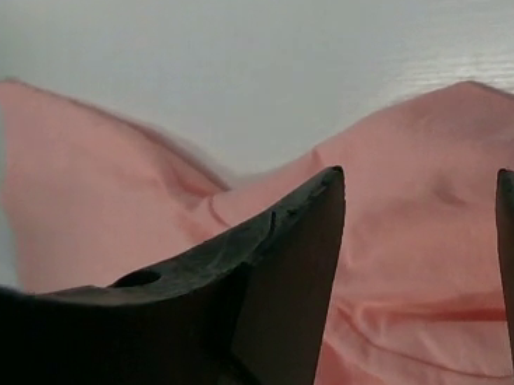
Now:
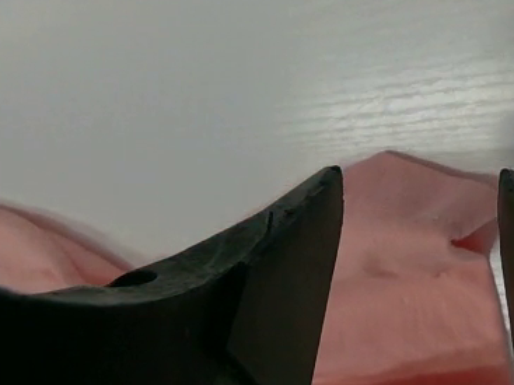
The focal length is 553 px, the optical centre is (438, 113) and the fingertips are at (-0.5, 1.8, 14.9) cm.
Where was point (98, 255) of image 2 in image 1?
[196, 169]
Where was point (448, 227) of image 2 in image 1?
out of view
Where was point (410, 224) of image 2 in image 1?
[484, 148]
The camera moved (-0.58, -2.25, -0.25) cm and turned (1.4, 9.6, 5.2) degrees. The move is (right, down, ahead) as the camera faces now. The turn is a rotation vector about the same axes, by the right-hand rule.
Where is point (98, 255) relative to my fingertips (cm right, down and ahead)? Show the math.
Same point in image 1: (196, 169)
Lens distortion: small
Without the rotation = (196, 169) rotated by (-1.4, -9.6, -5.2) degrees = (82, 217)
Parallax in y = 217 - 255 = -38 px
Pixels from centre = 217 - 113 = 104 px
Depth = (focal length · move down - pixels from centre · move ahead) / parallax = (553 · (-2.25) - 104 · (-0.25)) / (-38) = (-1244.25 - (-26)) / (-38) = -1218.25 / (-38) = 32.1 cm
Right of the camera ≈ -20.0 cm
Down from the camera ≈ 8.4 cm
Offset = (right, down, depth) - fingertips = (-20.0, 8.4, 32.1) - (-0.5, 1.8, 14.9) = (-19.5, 6.6, 17.2) cm
Is that point where the fingertips would close? no
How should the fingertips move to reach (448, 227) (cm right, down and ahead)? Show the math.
Same point in image 1: out of view, so can't triangulate
Estimated depth ≈ 20.8 cm
Right of the camera = (x - centre x) · depth / focal length = (448 - 438) · 20.8 / 553 = 0.4 cm
Down from the camera = (y - centre y) · depth / focal length = (227 - 113) · 20.8 / 553 = 4.3 cm
Offset = (right, down, depth) - fingertips = (0.4, 4.3, 20.8) - (-0.5, 1.8, 14.9) = (0.9, 2.5, 5.9) cm
Is that point where the fingertips would close? no
